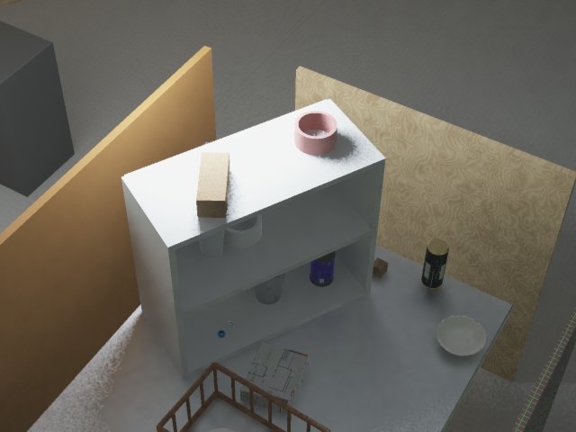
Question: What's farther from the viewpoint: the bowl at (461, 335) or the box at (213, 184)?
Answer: The bowl is further.

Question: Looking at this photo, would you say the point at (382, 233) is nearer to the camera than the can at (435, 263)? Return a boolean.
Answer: False

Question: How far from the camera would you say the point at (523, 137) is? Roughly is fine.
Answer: Approximately 3.9 metres.

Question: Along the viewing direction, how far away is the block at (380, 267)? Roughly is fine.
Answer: Around 2.5 metres.

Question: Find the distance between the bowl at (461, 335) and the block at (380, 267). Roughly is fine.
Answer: I'd say 0.3 metres.

